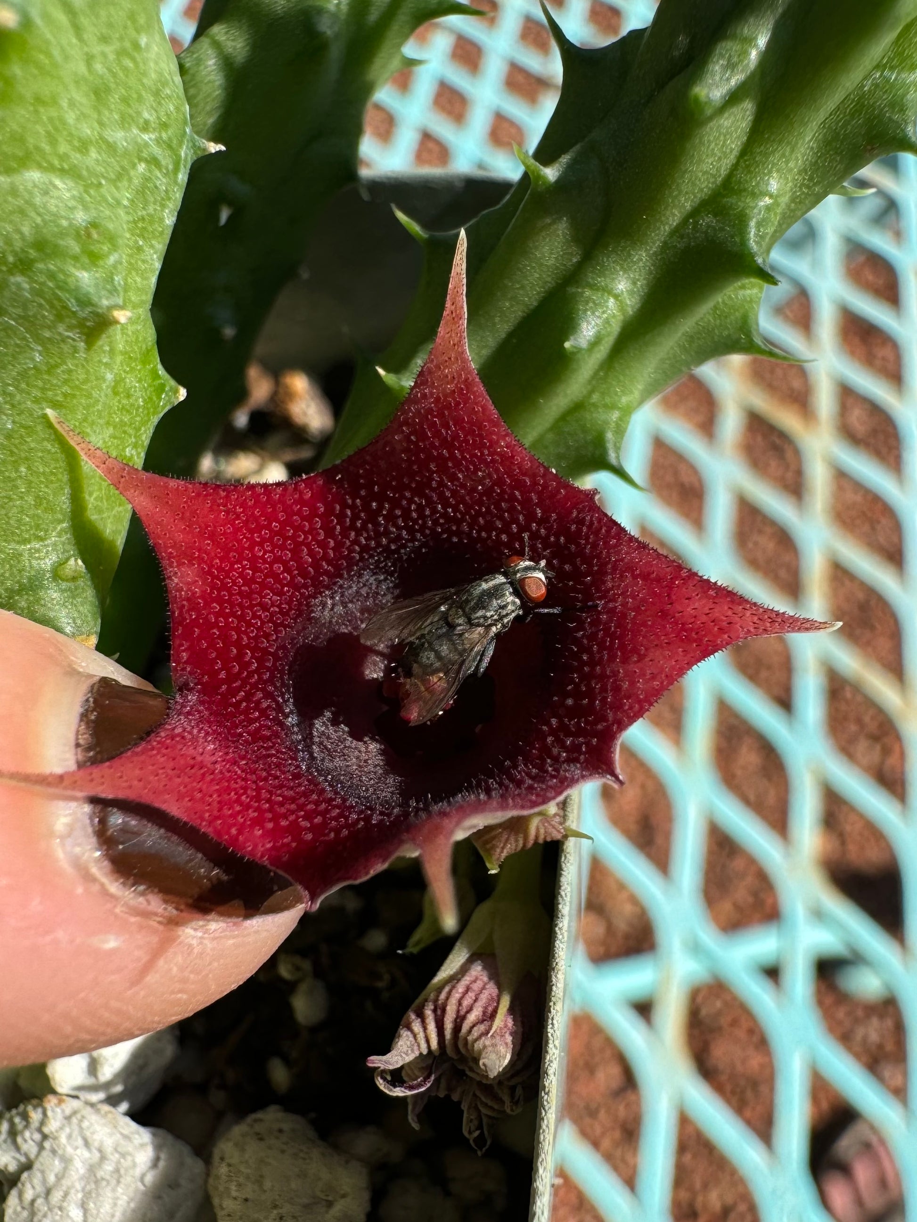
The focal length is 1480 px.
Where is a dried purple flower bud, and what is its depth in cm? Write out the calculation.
Position in the image: (479, 1013)
Edges: (416, 1123), (538, 852)
Apparent size = √((538 − 416)² + (1123 − 852)²) = 297 px
Real size ≈ 1.7 cm
Distance from the camera = focal length × real size / apparent size = 1480 × 1.7 / 297 = 8.5 cm
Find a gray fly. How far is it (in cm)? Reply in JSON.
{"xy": [455, 632], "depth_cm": 7.1}
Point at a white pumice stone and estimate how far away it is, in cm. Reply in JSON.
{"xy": [116, 1072], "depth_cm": 9.1}
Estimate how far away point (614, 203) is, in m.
0.080
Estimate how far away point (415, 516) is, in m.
0.072
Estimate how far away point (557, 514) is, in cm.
7.0
